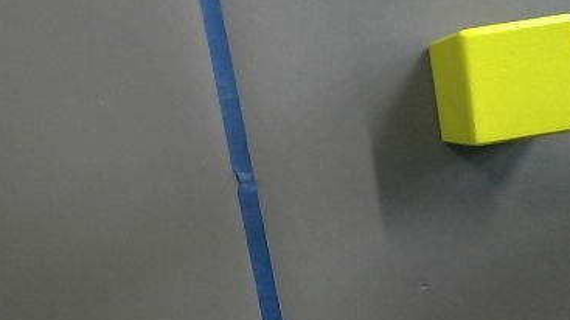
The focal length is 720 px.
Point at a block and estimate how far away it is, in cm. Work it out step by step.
Position in the image: (510, 80)
Endpoints: (501, 23), (518, 137)
Apparent size = √((518 − 501)² + (137 − 23)²) = 115 px
Actual size ≈ 4.9 cm
Depth = focal length × actual size / apparent size = 720 × 4.9 / 115 = 30.7 cm
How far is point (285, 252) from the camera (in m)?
0.36
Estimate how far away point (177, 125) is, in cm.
35.9
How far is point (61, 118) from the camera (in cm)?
36.0
